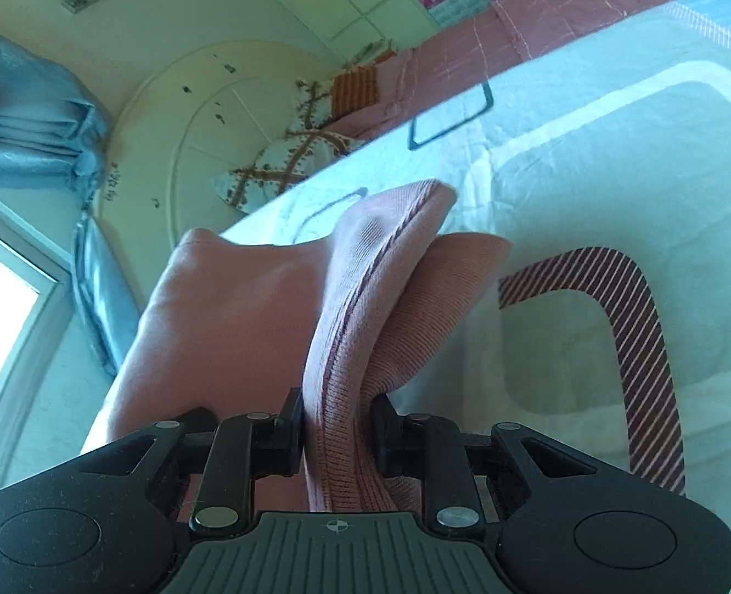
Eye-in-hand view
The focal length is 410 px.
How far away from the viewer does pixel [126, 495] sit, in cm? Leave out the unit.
5.5
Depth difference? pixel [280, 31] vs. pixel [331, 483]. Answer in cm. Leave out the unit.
164.8
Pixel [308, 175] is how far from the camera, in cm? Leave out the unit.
110.9
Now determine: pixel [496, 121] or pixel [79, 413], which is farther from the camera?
pixel [79, 413]
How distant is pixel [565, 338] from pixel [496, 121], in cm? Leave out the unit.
23.5
